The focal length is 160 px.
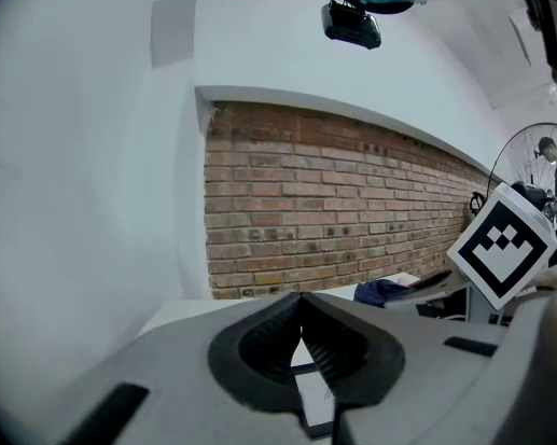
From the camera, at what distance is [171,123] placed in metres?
0.370

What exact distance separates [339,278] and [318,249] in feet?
0.612

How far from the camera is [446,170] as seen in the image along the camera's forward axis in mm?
814

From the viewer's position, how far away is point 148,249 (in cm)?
37.8

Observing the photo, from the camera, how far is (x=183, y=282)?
429 mm

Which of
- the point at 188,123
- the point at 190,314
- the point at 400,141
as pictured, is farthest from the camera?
the point at 400,141

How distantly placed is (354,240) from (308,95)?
25.38 inches

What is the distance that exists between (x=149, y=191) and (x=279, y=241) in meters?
0.470

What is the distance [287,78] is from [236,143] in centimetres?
31.2

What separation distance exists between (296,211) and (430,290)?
1.801 ft

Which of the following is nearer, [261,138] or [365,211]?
[261,138]

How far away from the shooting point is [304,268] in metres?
0.670

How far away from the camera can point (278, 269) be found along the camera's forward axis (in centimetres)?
65.4

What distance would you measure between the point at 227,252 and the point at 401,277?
649 mm

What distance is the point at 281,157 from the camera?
0.631m

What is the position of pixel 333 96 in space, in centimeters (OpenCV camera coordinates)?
(19.6, -47.8, 49.1)

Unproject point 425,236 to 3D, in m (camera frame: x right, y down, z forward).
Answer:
(0.920, 0.099, 0.787)

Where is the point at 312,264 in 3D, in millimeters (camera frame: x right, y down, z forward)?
(146, 182, 676)

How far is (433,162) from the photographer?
0.781 m

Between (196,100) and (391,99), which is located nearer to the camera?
(196,100)

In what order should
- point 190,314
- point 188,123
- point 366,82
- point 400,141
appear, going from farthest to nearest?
point 400,141 → point 366,82 → point 188,123 → point 190,314

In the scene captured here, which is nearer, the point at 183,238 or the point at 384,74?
the point at 183,238

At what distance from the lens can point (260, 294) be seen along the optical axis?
64.7 centimetres
